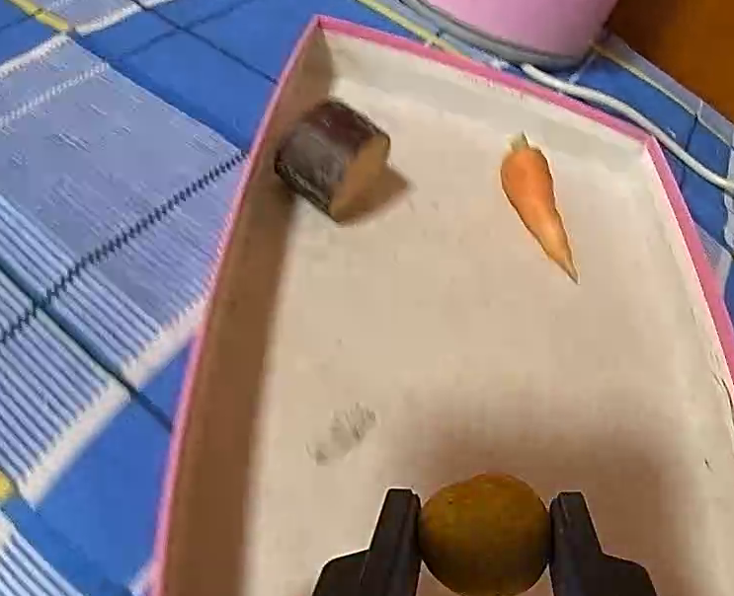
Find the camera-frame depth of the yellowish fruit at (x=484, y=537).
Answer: 10.0 cm
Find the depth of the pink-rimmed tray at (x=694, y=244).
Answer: 24.5 cm
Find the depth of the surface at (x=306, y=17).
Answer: 32.0 cm
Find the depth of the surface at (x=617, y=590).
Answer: 7.6 cm
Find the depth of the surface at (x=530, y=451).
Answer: 18.5 cm
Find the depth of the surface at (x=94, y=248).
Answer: 18.8 cm
